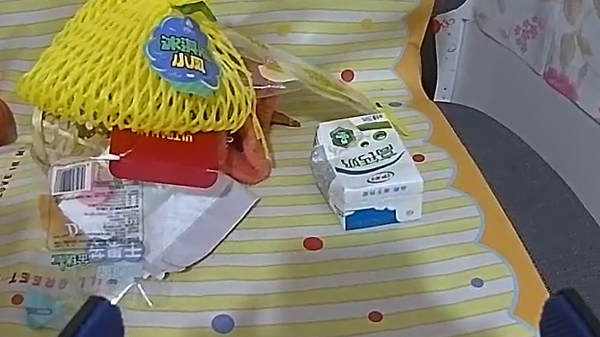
**Is the red packet sitting left or right of the white milk carton @ (369, 172) in the photo?**
Left

**Is the white milk carton @ (369, 172) narrower than 11 centimetres or not? Yes or no?**
Yes

